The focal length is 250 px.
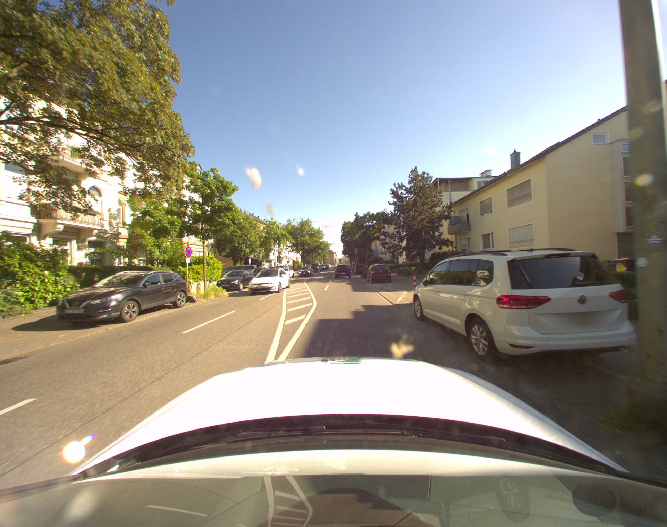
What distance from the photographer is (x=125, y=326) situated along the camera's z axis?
7547 millimetres

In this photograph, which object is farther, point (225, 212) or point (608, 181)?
point (608, 181)

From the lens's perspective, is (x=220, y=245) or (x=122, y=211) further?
(x=220, y=245)

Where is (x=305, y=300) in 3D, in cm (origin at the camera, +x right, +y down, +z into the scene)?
(-141, 162, 1069)

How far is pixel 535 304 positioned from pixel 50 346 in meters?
9.54

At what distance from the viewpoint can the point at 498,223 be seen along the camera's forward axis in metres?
21.4

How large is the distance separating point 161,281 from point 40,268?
15.7ft

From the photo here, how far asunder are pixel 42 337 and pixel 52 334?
0.25 meters

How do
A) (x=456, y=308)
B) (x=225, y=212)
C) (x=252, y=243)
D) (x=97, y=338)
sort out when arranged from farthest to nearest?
(x=252, y=243)
(x=225, y=212)
(x=97, y=338)
(x=456, y=308)

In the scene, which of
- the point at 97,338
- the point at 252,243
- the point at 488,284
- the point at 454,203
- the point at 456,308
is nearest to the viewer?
the point at 488,284

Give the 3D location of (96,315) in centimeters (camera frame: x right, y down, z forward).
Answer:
(-721, 157, 745)

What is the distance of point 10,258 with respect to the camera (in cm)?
991

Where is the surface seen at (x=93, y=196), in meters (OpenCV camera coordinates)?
(-10.60, -2.80, 10.81)

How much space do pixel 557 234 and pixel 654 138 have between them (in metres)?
18.2

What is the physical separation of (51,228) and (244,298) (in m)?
13.0

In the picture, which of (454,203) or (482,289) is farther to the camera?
(454,203)

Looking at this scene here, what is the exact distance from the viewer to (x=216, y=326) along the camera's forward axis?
6480mm

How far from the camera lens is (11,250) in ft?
32.7

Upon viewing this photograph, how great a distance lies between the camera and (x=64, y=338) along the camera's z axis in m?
6.33

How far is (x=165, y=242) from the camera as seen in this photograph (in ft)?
61.6

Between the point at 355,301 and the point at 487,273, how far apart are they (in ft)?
23.1

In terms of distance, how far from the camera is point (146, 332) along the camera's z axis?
20.9 ft

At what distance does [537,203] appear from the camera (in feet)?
56.2
